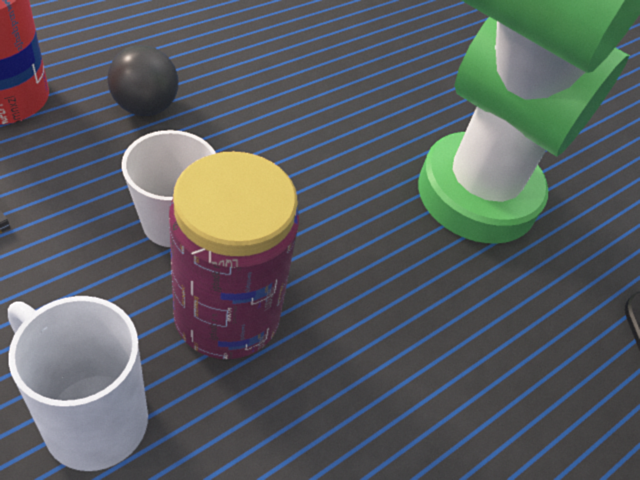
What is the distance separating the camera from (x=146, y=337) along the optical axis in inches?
20.52

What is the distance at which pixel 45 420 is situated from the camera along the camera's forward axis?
392mm

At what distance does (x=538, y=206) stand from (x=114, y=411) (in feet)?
1.368

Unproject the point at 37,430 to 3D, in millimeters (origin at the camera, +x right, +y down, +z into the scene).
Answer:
(-197, 133, 466)

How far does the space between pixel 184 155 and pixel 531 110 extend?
284 millimetres

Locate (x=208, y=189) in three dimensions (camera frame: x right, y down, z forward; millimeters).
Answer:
(-71, -32, 424)

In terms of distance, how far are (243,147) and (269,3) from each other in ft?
0.814

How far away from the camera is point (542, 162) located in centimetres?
71.2

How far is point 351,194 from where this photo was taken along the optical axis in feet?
2.111

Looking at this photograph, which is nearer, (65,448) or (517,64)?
(65,448)

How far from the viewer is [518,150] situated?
566 millimetres

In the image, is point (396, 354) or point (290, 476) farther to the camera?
point (396, 354)

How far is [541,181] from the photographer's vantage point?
25.31 inches

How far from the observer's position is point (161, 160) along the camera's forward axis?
22.35 inches

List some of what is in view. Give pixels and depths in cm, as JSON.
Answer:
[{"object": "jar", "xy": [231, 252], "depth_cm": 40.9}, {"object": "mug", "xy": [76, 368], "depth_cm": 47.3}]

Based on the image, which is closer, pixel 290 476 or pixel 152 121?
pixel 290 476

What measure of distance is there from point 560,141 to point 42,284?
16.67 inches

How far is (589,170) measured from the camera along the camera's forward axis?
0.715m
